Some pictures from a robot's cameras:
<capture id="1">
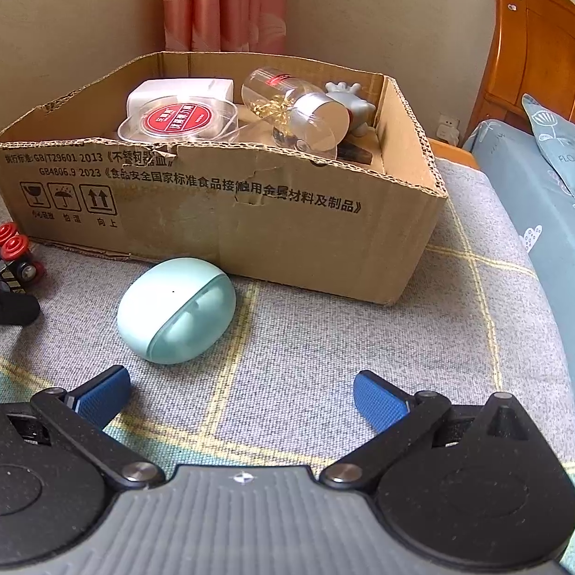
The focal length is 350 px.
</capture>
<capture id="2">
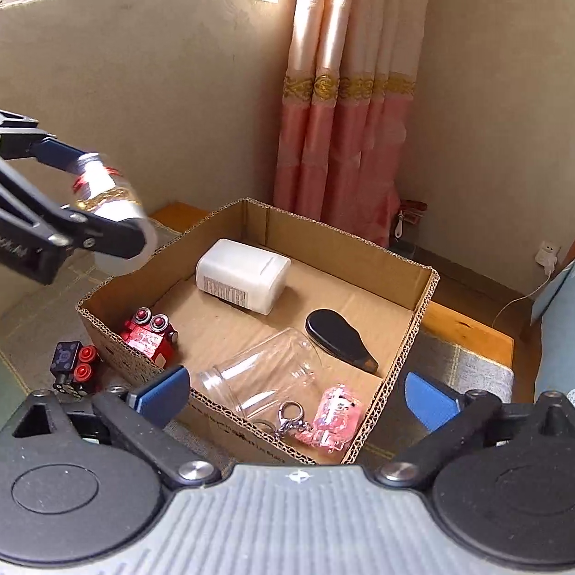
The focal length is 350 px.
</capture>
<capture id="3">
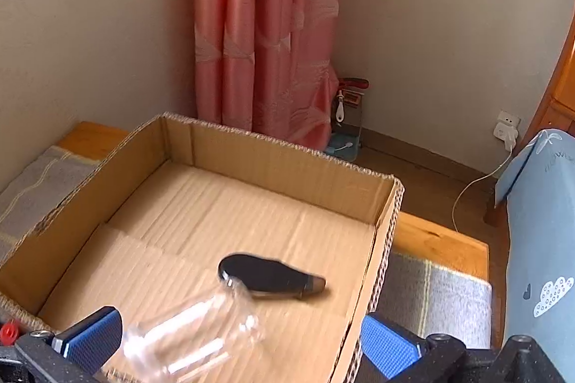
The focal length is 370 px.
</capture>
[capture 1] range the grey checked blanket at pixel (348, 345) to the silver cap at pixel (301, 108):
6 inches
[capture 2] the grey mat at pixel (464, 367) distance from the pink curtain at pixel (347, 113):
22 inches
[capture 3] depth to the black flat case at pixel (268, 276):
12 inches
